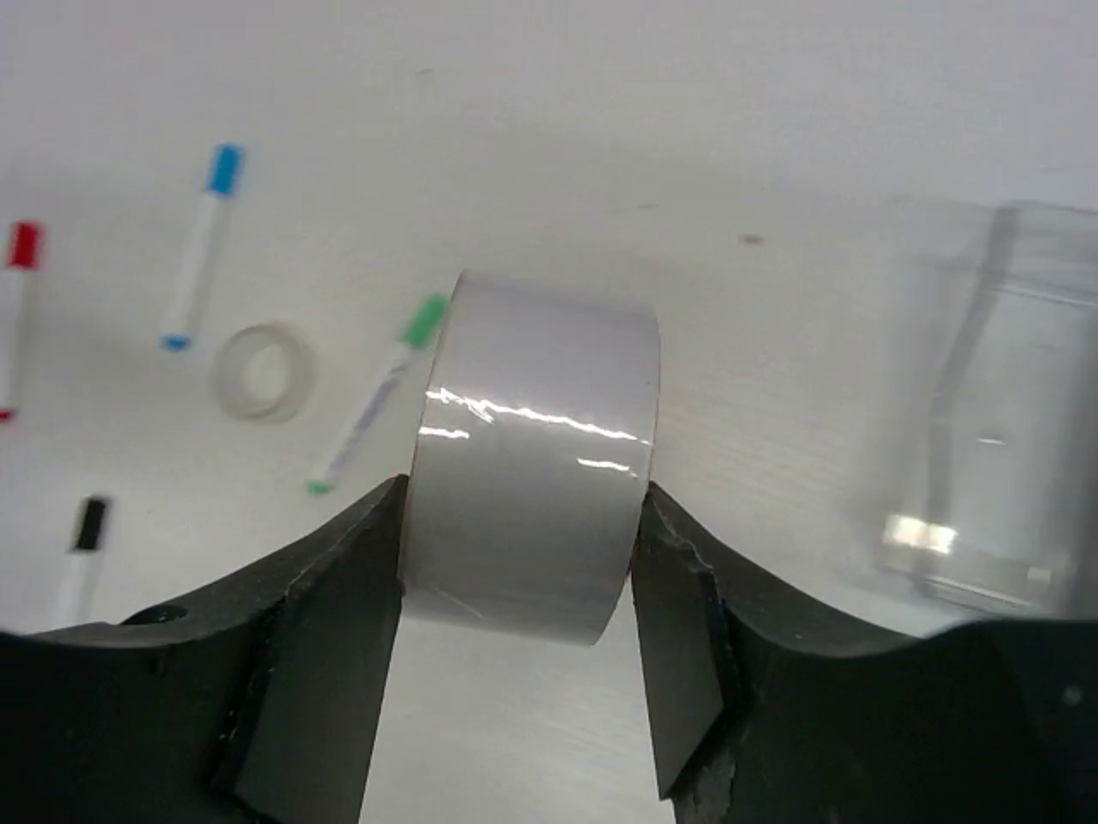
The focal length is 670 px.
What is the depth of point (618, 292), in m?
0.347
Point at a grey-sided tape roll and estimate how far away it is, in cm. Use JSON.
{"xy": [527, 488], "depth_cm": 13.0}
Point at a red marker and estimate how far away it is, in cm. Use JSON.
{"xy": [24, 248], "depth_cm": 40.8}
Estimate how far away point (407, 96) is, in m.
0.380
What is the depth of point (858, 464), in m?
0.318
